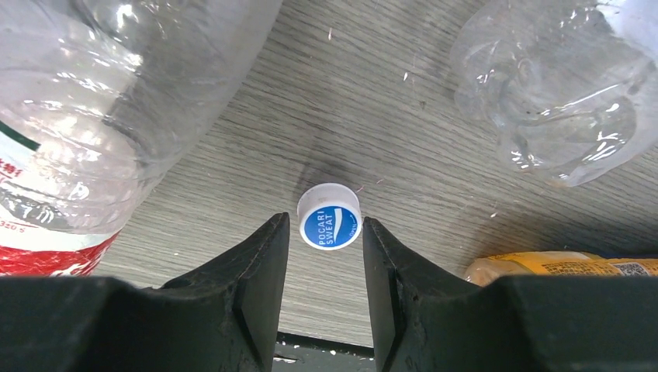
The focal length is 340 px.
> Find the depth of pixel (461, 185). (in cm)
17 cm
> Pixel (71, 126) is how far from the camera in cm?
7 cm
> Find the distance between pixel (71, 126) and pixel (344, 38). (in cm)
9 cm
> how far is pixel (461, 185) from pixel (403, 302) in real life
(in cm)
12 cm
> How far is pixel (399, 182) to pixel (89, 65) in cm?
13 cm
